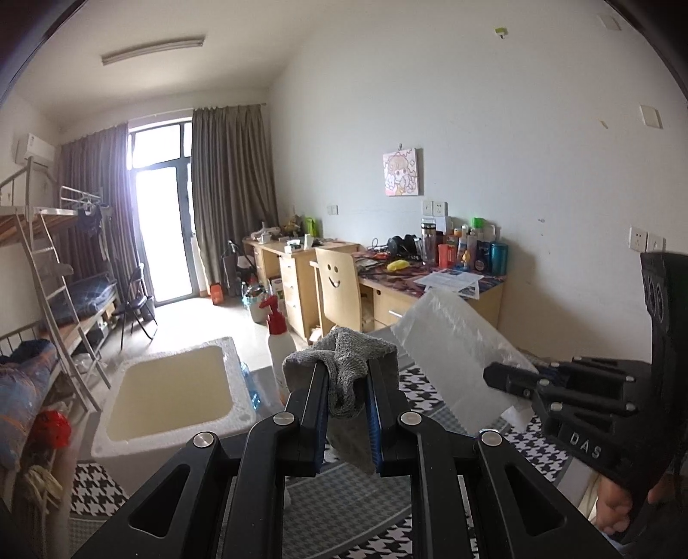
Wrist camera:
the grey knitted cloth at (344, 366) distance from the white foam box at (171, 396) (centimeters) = 30.7
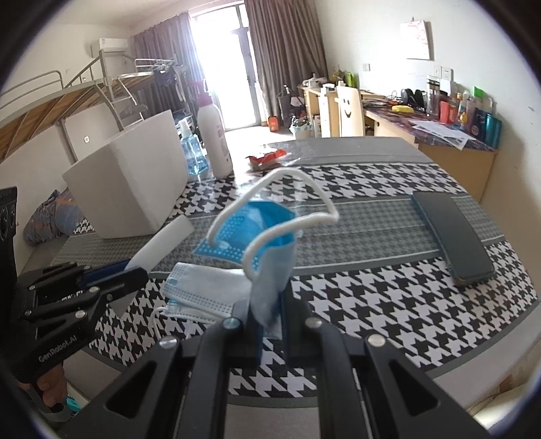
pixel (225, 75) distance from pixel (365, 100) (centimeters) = 311.6
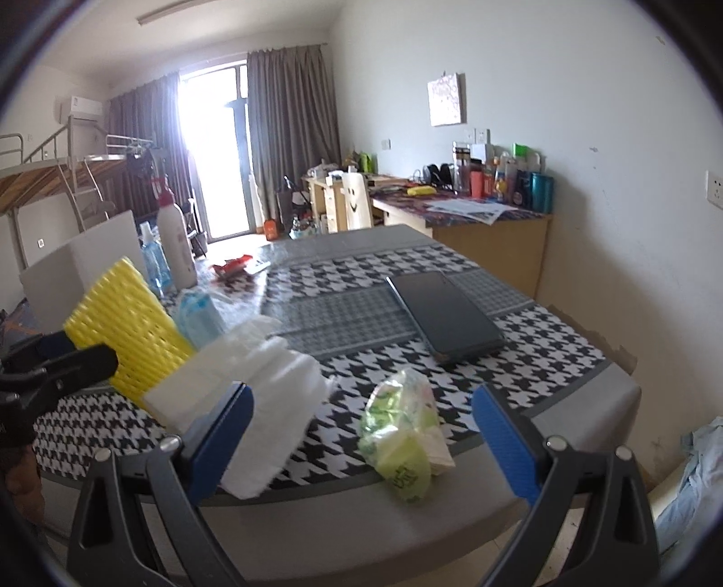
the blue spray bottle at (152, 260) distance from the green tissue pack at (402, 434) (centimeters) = 51.5
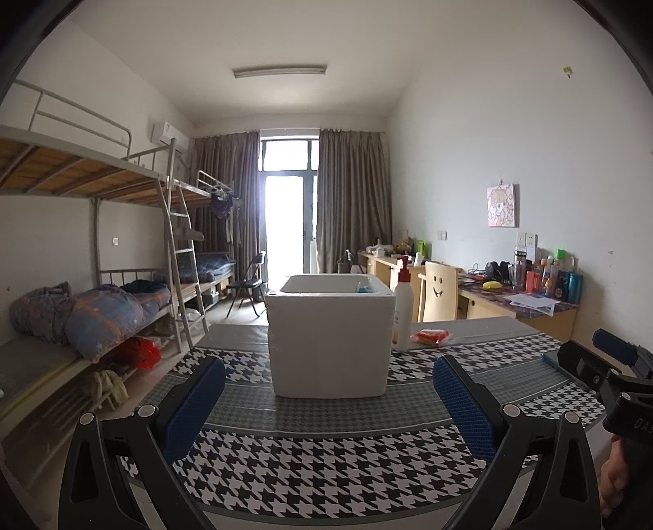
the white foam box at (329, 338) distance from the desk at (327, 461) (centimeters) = 15.8
